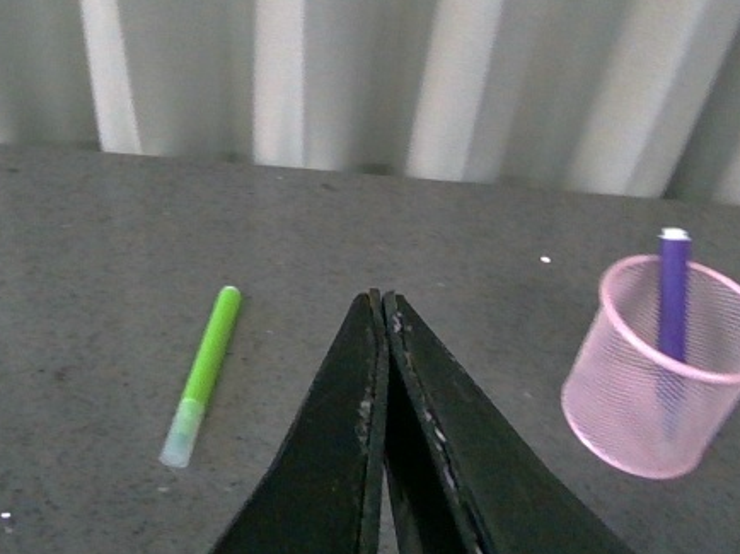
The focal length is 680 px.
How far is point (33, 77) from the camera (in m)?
0.638
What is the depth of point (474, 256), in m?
0.545
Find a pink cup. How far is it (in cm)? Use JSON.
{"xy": [643, 409], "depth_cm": 36.0}
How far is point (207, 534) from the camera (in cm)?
34.7
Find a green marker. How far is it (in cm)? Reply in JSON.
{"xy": [215, 338], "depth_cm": 44.4}
